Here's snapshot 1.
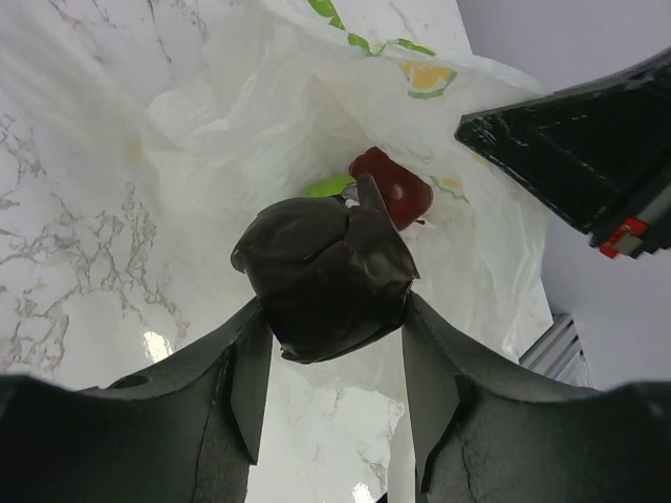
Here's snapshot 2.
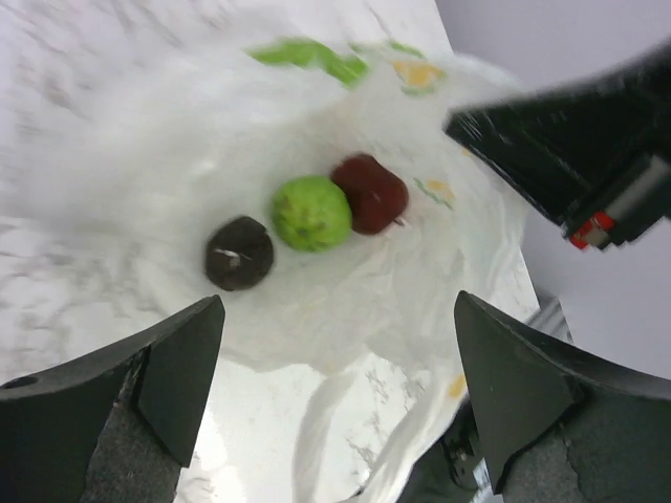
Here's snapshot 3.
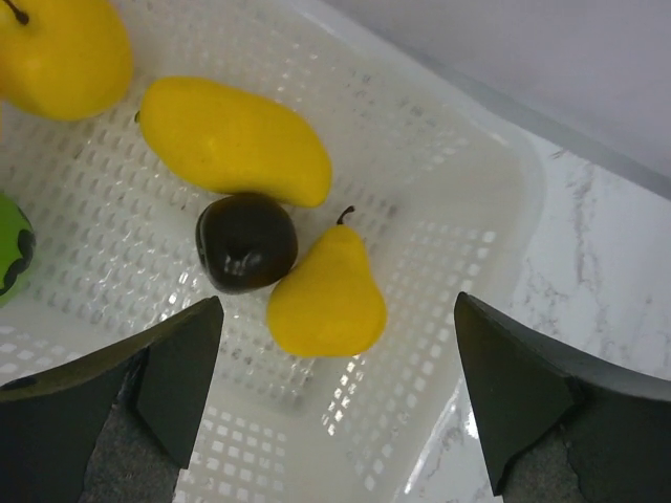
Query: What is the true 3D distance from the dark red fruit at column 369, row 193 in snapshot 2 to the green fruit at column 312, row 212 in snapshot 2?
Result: 6.9 cm.
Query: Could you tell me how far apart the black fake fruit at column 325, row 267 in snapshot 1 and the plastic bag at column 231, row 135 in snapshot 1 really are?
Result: 26.8 cm.
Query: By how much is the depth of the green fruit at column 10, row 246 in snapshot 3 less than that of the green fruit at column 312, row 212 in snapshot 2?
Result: 15.3 cm.
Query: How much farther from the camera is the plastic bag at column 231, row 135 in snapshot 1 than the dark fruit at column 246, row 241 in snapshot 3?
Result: 12.2 cm.
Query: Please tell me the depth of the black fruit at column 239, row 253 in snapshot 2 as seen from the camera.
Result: 32.9 cm.
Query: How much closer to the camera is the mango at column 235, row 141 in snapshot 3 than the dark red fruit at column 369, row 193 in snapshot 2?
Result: 16.8 cm.
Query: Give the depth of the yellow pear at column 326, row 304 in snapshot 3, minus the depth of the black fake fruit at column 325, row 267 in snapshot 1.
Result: 11.8 cm.
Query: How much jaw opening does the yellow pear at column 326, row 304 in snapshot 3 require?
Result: 6.8 cm.
